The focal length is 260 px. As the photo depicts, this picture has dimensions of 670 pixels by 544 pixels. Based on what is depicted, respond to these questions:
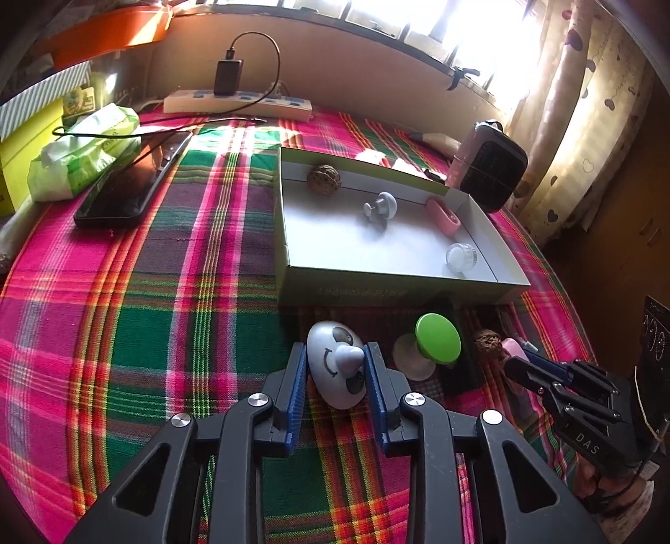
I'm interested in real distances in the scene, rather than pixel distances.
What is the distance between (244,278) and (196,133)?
0.243 m

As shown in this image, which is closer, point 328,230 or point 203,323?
point 203,323

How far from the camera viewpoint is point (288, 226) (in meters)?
0.194

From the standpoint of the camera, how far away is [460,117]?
1.707ft

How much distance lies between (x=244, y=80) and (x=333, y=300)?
53.2 cm

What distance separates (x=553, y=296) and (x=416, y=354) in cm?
33.7

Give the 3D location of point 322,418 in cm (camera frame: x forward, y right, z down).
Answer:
(12.1, -0.6, 6.9)

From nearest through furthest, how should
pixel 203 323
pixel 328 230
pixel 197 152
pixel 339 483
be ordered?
pixel 339 483, pixel 203 323, pixel 328 230, pixel 197 152

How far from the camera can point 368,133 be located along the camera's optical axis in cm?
42.5

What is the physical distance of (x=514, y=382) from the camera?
0.165 metres

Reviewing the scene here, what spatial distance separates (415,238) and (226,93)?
377 millimetres

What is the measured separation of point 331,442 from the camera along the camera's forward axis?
113 mm

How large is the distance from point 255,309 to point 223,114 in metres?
0.350

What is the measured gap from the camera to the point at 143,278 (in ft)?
0.431

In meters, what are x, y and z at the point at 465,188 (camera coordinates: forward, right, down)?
(0.327, 0.194, -0.141)

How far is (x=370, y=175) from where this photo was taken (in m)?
0.246

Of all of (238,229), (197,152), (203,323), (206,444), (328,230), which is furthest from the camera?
(197,152)

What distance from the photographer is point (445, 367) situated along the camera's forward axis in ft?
0.508

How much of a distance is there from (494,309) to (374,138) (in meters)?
0.362

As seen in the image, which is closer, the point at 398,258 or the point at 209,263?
the point at 209,263

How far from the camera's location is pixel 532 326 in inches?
9.04

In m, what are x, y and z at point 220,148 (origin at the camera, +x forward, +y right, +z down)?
(0.242, -0.128, -0.153)

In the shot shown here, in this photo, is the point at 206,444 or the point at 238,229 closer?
the point at 206,444
